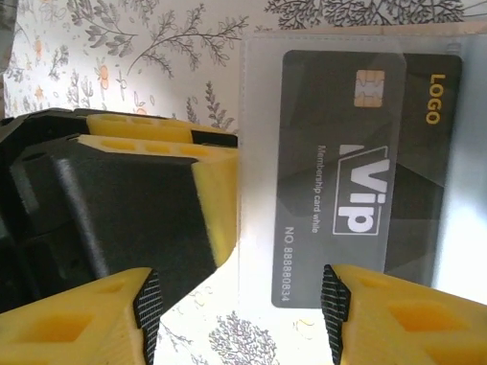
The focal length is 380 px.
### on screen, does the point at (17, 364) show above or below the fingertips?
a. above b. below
b

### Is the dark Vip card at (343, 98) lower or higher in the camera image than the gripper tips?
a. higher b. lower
a

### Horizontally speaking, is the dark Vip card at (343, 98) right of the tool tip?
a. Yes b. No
a

